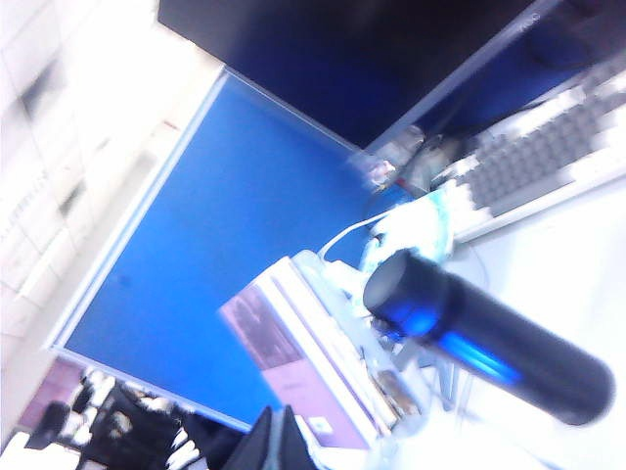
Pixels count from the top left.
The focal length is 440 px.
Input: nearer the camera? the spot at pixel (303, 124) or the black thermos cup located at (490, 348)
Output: The black thermos cup located at (490, 348) is closest.
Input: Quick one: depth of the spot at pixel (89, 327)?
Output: Somewhere near 73.8 cm.
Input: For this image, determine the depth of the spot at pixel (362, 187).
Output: I'd say 95.7 cm.
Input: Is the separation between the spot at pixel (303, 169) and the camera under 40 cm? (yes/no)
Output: no
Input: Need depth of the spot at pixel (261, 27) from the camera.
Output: 56.2 cm from the camera.
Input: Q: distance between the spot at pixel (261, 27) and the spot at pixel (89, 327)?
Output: That's roughly 54.4 cm.
